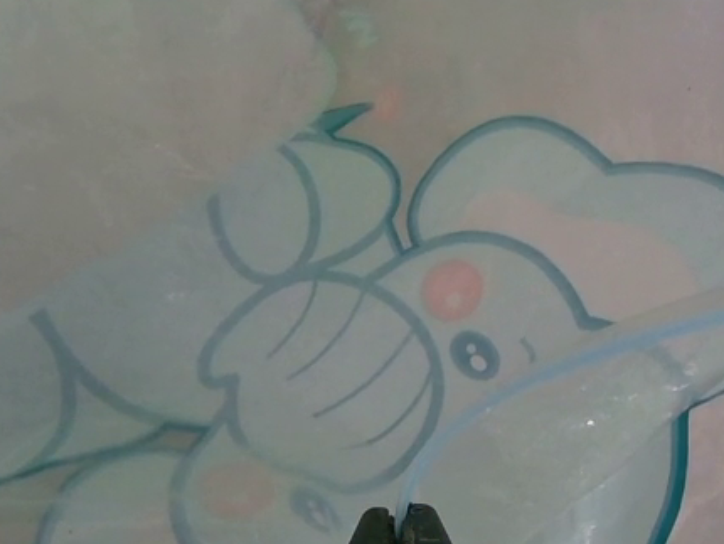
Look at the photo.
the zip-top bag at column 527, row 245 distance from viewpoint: 23.2cm
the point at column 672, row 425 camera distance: 24.6cm
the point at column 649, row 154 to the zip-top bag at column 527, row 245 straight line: 6.4cm
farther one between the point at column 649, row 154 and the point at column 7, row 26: The point at column 649, row 154
